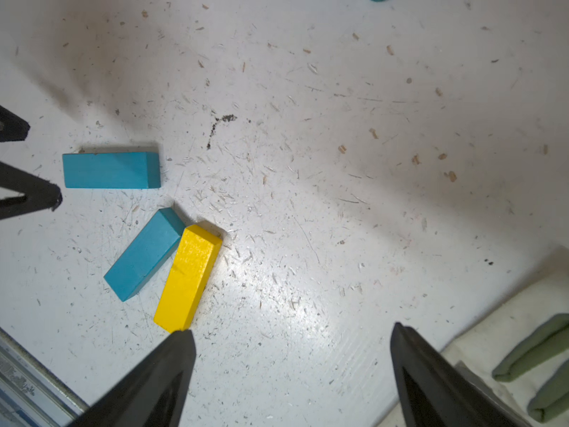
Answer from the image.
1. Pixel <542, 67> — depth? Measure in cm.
It's roughly 14.9 centimeters from the lens.
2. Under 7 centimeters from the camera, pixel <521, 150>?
no
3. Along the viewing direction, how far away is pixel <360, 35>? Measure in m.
Roughly 0.165 meters.
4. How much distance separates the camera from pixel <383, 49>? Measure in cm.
I'd say 16.3 centimeters.
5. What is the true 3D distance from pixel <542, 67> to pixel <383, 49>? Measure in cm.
Around 9.6 centimeters, point to point.
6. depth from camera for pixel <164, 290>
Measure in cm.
That's 20.4 centimeters.
